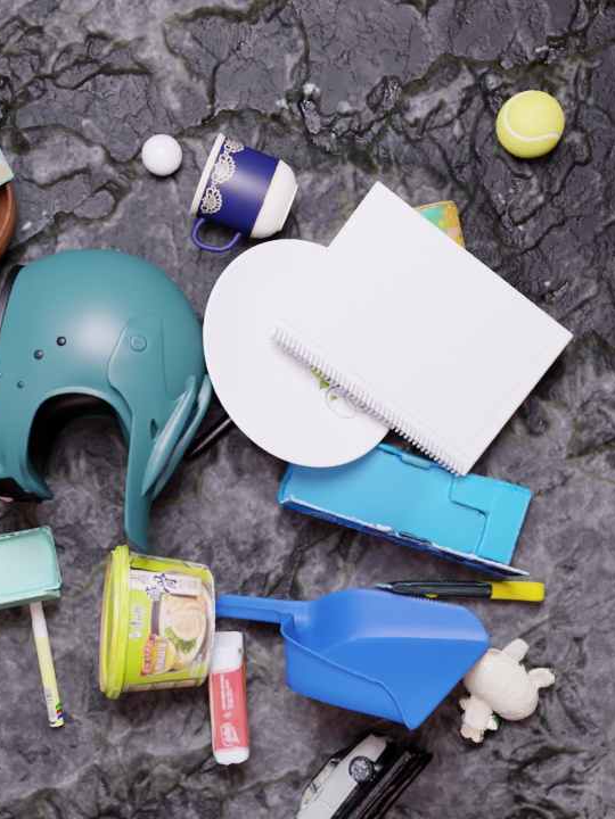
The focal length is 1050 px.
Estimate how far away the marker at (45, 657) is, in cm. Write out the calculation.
Edge pixels: (34, 601), (57, 727)
Actual size parallel to the image plane ≈ 13.2 cm
Size in the image = √((57 - 34)² + (727 - 601)²) = 128 px
Depth = focal length · actual size / size in the image = 1050 · 13.2 / 128 = 108.3 cm
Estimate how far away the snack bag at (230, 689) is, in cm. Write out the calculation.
Edge pixels: (224, 631), (232, 764)
Actual size parallel to the image plane ≈ 13.3 cm
Size in the image = √((232 - 224)² + (764 - 631)²) = 133 px
Depth = focal length · actual size / size in the image = 1050 · 13.3 / 133 = 105.0 cm
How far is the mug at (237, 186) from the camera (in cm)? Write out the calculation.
Edge pixels: (255, 149), (211, 252)
Actual size parallel to the image plane ≈ 11.1 cm
Size in the image = √((255 - 211)² + (252 - 149)²) = 112 px
Depth = focal length · actual size / size in the image = 1050 · 11.1 / 112 = 104.1 cm
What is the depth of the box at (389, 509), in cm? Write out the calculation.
Edge pixels: (285, 468), (517, 540)
Actual size parallel to the image plane ≈ 23.8 cm
Size in the image = √((517 - 285)² + (540 - 468)²) = 243 px
Depth = focal length · actual size / size in the image = 1050 · 23.8 / 243 = 102.8 cm
